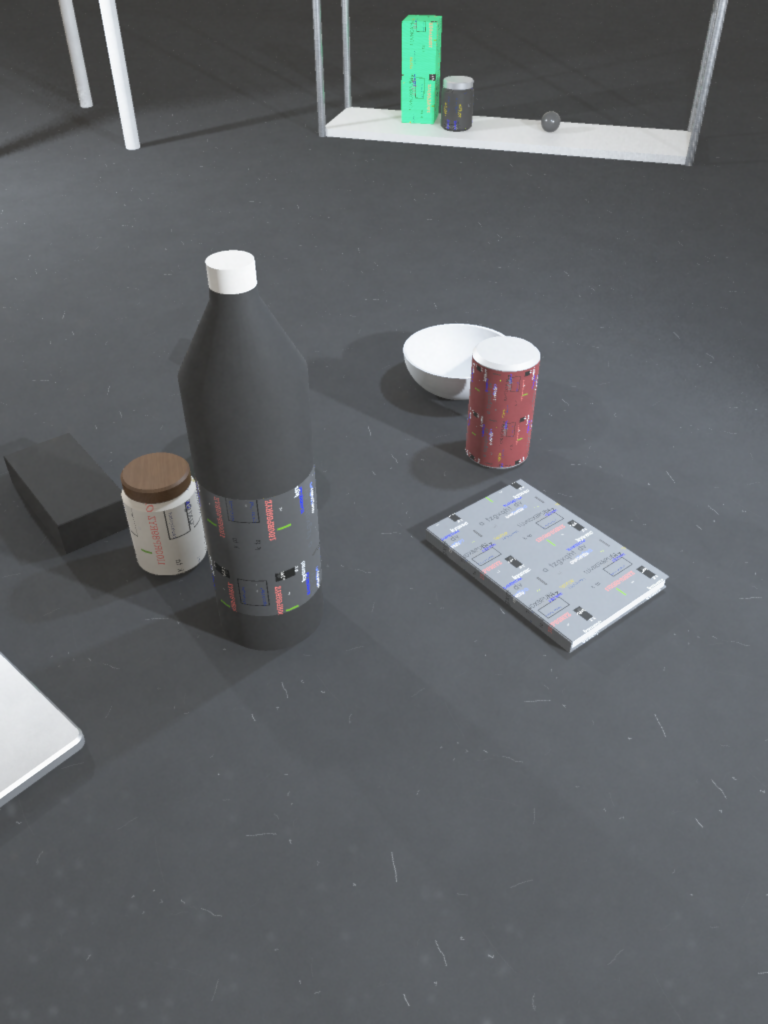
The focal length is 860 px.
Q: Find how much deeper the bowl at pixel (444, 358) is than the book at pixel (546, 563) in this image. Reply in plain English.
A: The bowl at pixel (444, 358) sits 28.8 centimetres further back.
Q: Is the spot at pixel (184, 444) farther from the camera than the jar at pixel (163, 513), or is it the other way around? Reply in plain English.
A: The spot at pixel (184, 444) is more distant.
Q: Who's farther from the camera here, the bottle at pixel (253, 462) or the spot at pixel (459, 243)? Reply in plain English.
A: My answer is the spot at pixel (459, 243).
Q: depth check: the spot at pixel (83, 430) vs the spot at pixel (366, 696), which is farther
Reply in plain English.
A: The spot at pixel (83, 430) is deeper.
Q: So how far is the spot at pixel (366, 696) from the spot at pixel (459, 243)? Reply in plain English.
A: Around 91.5 centimetres.
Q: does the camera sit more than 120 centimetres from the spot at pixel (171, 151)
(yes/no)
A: yes
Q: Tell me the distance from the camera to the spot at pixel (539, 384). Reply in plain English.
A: Estimated at 102.6 centimetres.
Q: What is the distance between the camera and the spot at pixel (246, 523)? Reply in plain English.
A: It's roughly 61.5 centimetres from the lens.
